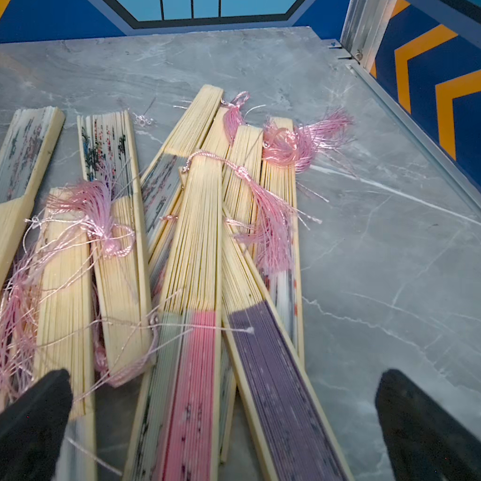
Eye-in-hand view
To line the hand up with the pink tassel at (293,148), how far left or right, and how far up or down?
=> Right by 5.2 centimetres; up by 1.8 centimetres
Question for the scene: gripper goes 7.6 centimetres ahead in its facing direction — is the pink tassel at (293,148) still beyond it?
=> Yes
